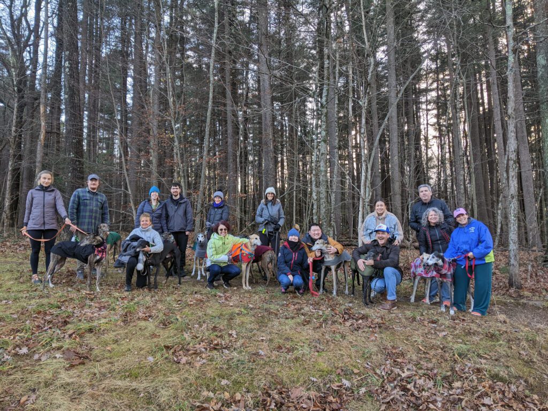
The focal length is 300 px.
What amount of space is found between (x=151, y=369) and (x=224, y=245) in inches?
130

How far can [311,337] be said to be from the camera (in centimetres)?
386

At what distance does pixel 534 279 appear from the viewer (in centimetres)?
744

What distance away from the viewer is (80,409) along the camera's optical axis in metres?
2.52

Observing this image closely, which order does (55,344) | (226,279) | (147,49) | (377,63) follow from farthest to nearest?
(147,49) → (377,63) → (226,279) → (55,344)

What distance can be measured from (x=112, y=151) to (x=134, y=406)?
17.8m

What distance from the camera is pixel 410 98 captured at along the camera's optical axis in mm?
17359

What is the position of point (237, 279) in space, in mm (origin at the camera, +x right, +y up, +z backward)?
(-907, -1847, -7453)

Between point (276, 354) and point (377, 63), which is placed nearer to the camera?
point (276, 354)

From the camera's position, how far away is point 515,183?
6.20 meters

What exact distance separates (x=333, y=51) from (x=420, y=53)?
24.2ft

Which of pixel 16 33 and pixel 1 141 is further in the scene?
pixel 1 141

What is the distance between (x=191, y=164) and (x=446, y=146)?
17.8 metres

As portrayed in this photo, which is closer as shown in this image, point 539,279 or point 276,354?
point 276,354

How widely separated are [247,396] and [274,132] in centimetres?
1704

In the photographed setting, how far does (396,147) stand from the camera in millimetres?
12266

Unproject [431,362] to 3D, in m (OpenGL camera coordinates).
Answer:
(1.86, -1.85, -3.50)

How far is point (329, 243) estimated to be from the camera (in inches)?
232

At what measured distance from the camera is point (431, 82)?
18.0 m

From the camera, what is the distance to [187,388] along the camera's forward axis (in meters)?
2.84

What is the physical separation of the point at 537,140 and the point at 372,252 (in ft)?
55.3

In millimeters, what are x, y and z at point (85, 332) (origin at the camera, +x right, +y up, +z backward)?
(-2338, -1579, -3689)

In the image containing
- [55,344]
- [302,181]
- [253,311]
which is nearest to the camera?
[55,344]
